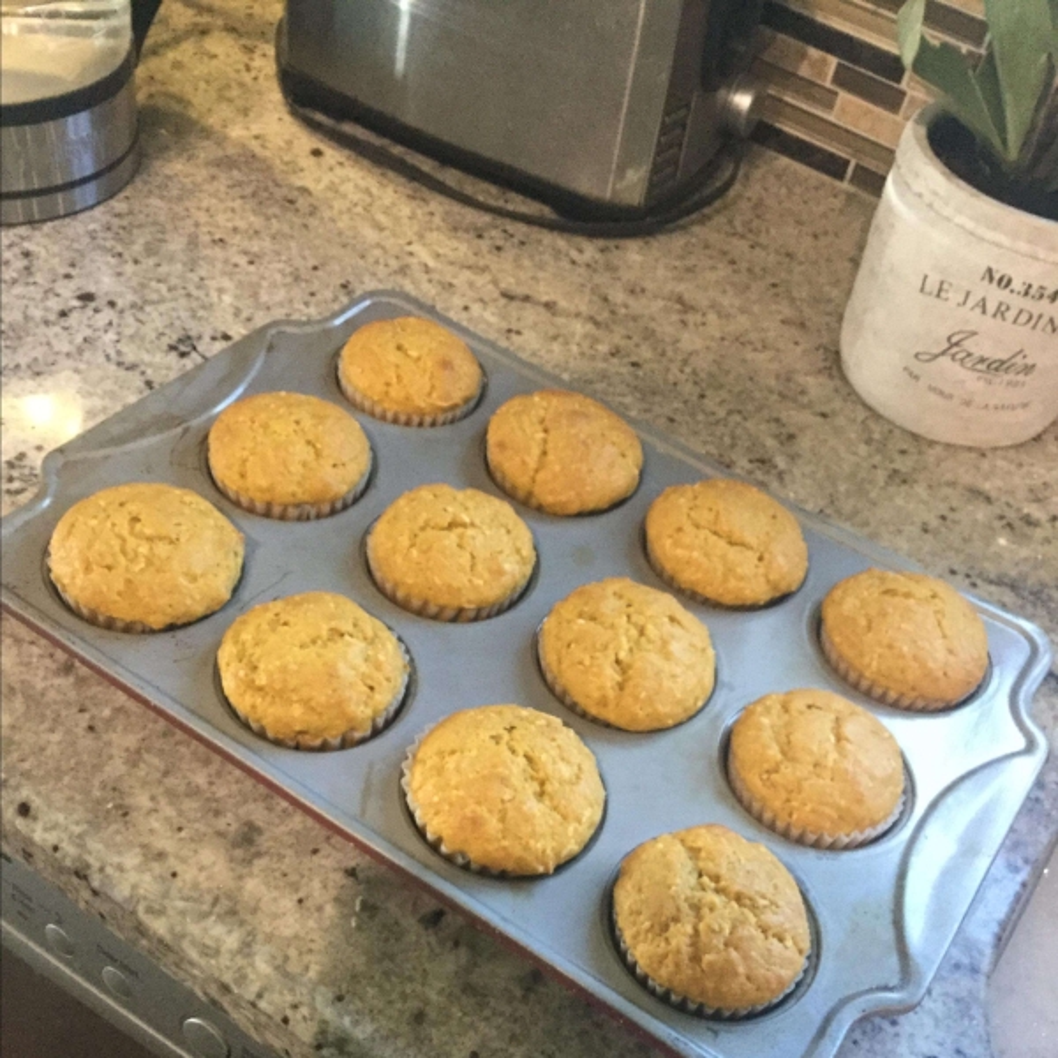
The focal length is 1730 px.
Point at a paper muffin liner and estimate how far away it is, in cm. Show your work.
Position in the image: (690, 1002)
Edges: (625, 963), (776, 1005)
Size in pixels = √((776 - 625)² + (1005 - 963)²) = 157 px
Real size ≈ 5.6 cm
Distance from the camera = focal length · real size / size in pixels = 1730 · 5.6 / 157 = 61.7 cm
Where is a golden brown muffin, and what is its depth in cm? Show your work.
Position in the image: (711, 921)
Edges: (625, 857), (796, 981)
Size in pixels = √((796 - 625)² + (981 - 857)²) = 211 px
Real size ≈ 7.6 cm
Distance from the camera = focal length · real size / size in pixels = 1730 · 7.6 / 211 = 62.3 cm
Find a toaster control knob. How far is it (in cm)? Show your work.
Position in the image: (741, 104)
Edges: (736, 134), (746, 74)
Size in pixels = √((746 - 736)² + (134 - 74)²) = 61 px
Real size ≈ 3.3 cm
Distance from the camera = focal length · real size / size in pixels = 1730 · 3.3 / 61 = 93.6 cm
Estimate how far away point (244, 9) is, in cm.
106.4
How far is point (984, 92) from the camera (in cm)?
76.5
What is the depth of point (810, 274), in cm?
95.7
